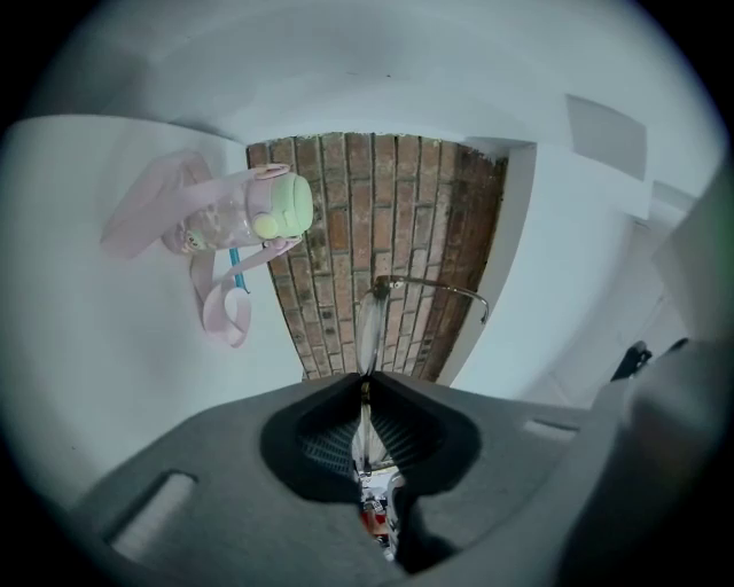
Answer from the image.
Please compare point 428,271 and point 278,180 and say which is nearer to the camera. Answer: point 278,180
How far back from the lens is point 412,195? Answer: 42.0 cm
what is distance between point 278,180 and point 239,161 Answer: 31.6 cm
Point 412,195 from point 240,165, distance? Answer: 43.1 cm
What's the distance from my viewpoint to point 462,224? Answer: 48.0 cm
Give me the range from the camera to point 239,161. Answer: 28.3 cm
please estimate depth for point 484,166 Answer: 39.0 cm
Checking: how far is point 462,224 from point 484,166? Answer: 19.2 cm
